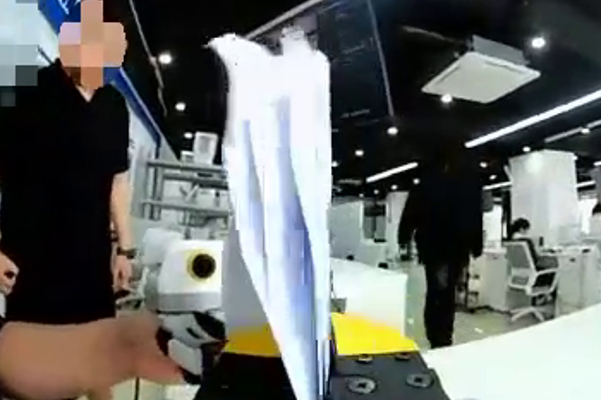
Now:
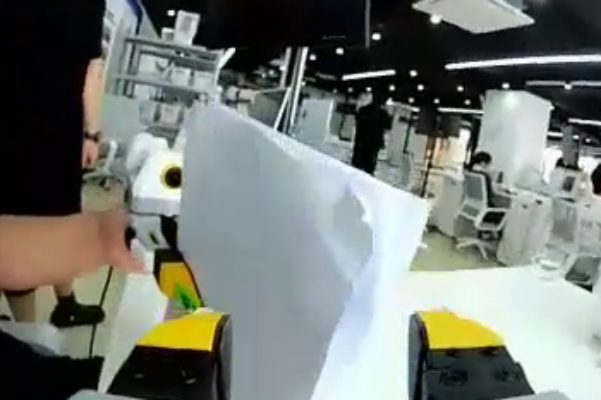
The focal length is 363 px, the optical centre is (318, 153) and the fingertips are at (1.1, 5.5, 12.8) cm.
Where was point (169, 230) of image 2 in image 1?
[210, 325]
